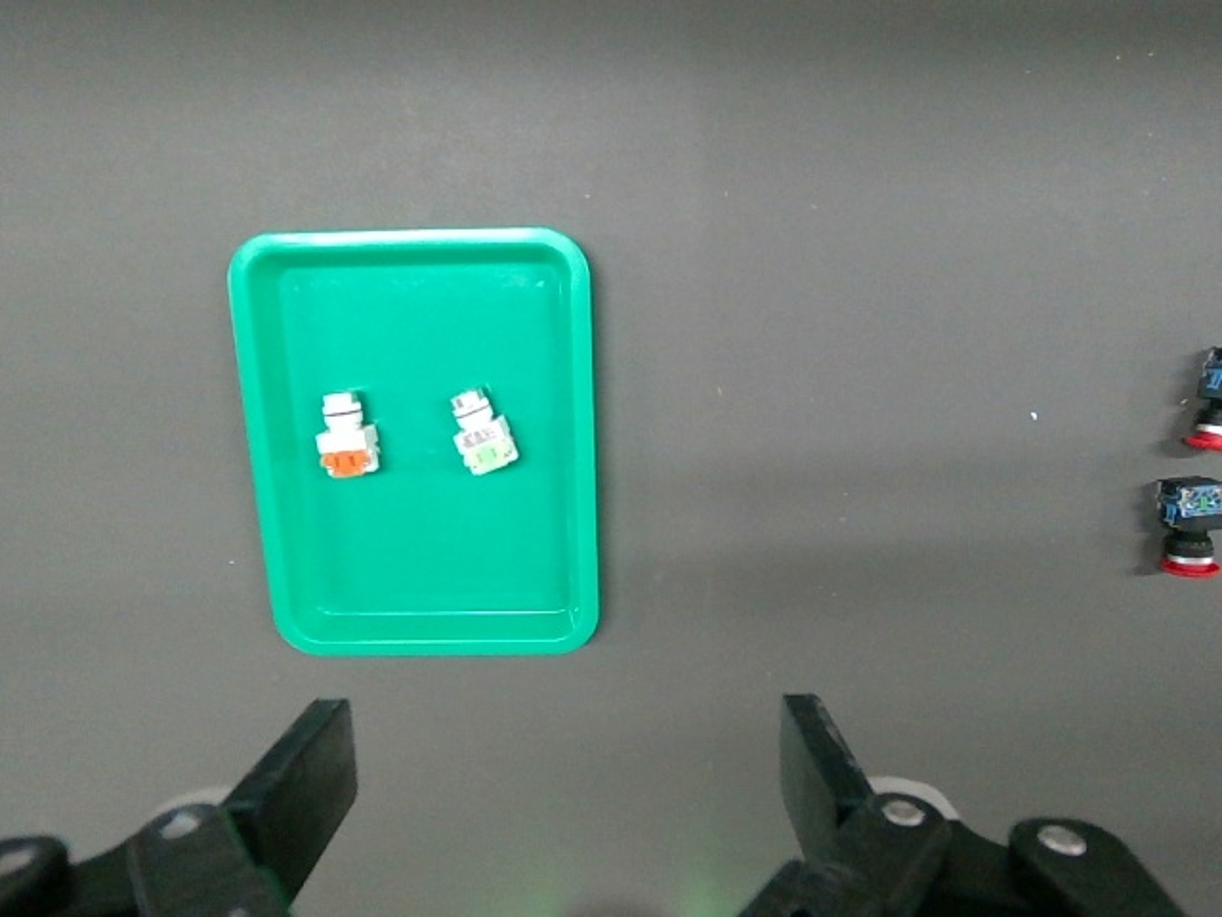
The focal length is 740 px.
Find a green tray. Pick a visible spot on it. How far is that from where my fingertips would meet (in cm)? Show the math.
Where the fingertips would meet: pixel (570, 746), depth ≈ 16.4 cm
Green tray: pixel (413, 558), depth ≈ 61.4 cm
Ahead = object depth − fingertip depth = 61.4 − 16.4 = 45.0 cm
Right of the fingertips ≈ -15.8 cm
Down from the fingertips ≈ 1.4 cm
Distance = √(ahead² + right² + down²) = √(45.0² + (-15.8)² + 1.4²) = 47.7 cm
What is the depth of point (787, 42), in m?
0.518
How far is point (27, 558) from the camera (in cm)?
62.0
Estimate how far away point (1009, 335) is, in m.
0.565
